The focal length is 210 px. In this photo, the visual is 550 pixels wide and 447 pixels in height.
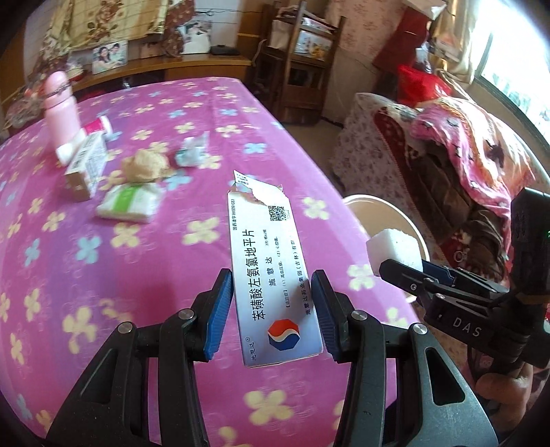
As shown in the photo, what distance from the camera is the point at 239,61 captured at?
1.043m

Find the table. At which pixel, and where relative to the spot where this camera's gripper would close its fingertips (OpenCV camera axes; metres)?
(102, 292), offset (-0.163, 0.031, 0.017)

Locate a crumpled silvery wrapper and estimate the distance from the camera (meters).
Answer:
[193, 153], 0.255 meters

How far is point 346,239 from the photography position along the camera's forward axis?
9.99 inches

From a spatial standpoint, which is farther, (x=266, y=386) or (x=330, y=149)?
(x=330, y=149)

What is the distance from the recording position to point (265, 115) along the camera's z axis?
1.395 ft

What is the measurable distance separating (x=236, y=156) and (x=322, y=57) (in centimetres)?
135.3

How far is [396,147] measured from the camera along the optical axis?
0.625 m

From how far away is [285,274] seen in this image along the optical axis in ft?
0.391

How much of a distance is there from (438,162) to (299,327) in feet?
2.217

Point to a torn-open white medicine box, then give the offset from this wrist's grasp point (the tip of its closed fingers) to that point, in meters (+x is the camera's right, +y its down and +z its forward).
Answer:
(266, 261), offset (-0.003, -0.014, -0.010)

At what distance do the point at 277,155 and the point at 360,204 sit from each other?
242 millimetres

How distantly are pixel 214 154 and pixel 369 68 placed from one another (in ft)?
5.096

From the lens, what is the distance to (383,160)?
714 mm

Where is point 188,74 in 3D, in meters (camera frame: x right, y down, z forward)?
(-0.511, -0.919, 0.982)

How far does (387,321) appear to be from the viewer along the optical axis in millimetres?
195

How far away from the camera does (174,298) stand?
167 millimetres

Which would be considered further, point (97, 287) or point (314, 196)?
point (314, 196)

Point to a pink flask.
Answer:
(62, 106)

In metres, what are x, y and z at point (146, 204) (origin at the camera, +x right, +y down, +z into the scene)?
(-0.135, -0.022, 0.200)

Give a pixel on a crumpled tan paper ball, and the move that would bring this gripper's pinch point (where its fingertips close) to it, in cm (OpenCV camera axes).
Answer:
[146, 165], offset (-14.4, -10.3, 7.5)

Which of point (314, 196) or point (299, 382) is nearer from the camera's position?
point (299, 382)

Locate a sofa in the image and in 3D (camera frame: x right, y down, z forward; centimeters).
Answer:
[366,146], at (39.6, -32.9, 78.3)
